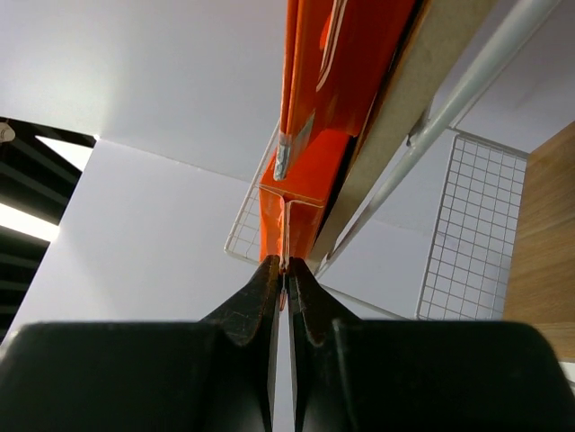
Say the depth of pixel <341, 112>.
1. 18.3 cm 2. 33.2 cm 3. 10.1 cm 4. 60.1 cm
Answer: 3
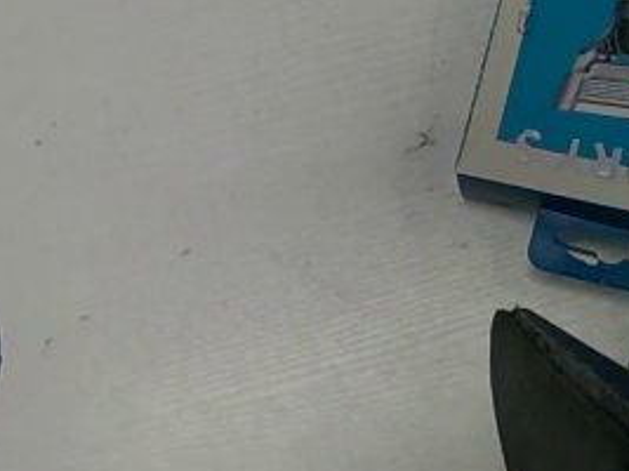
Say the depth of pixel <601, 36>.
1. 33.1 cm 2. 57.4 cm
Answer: 1
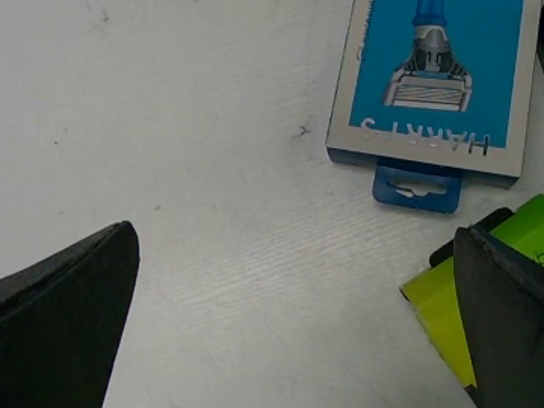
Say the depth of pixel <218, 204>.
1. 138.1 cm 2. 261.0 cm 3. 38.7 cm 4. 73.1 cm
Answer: 3
